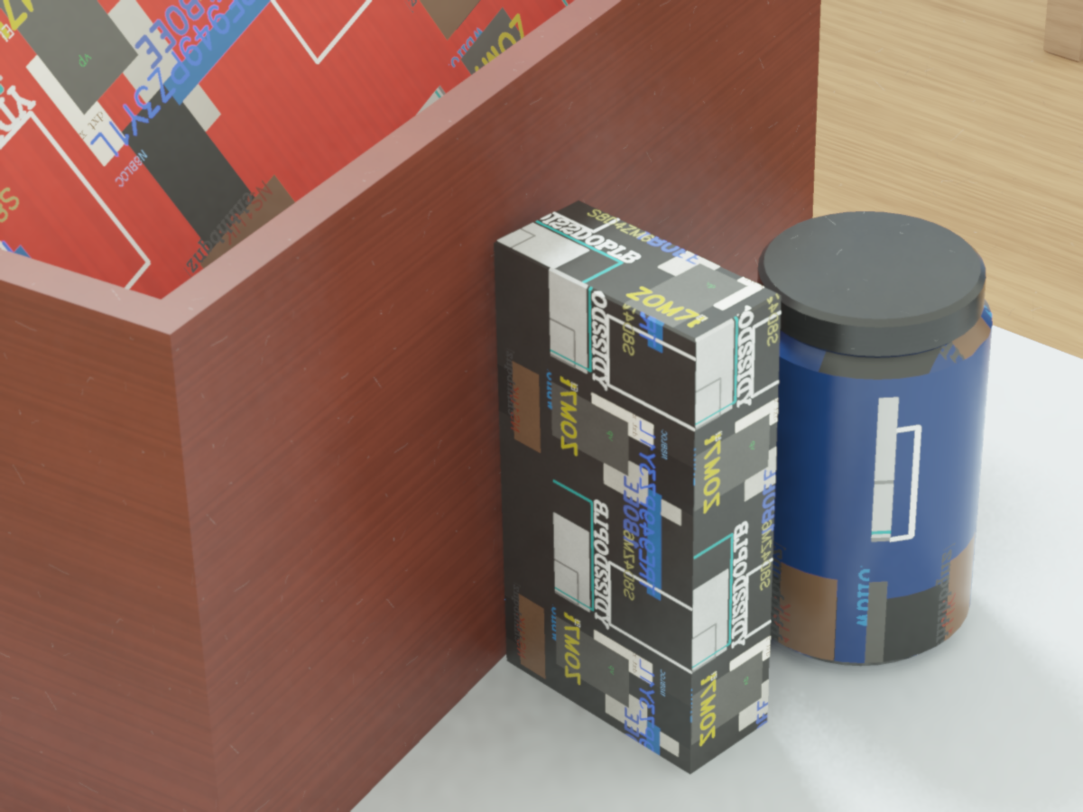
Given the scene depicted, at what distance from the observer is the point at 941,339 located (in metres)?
0.936

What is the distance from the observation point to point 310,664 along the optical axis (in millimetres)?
896

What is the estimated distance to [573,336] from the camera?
90.8cm

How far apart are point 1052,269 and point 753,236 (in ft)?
5.204

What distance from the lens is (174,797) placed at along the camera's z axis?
881mm

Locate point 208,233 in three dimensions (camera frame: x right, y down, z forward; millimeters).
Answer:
(-111, -57, 950)

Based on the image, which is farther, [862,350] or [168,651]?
[862,350]

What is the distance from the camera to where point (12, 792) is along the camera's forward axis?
92.7 cm

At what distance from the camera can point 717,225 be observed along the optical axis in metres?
1.071

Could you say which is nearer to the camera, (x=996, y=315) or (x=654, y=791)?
(x=654, y=791)

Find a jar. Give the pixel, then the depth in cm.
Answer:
[875,434], 94.6 cm

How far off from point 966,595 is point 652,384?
0.184 m

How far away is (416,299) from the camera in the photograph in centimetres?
89.1

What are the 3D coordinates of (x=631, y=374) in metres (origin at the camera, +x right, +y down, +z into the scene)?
(0.028, -0.010, 0.894)

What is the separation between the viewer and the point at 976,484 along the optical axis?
0.987 meters

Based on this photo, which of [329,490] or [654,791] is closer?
[329,490]

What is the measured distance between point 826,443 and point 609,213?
0.114m

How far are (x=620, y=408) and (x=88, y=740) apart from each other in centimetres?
19.6
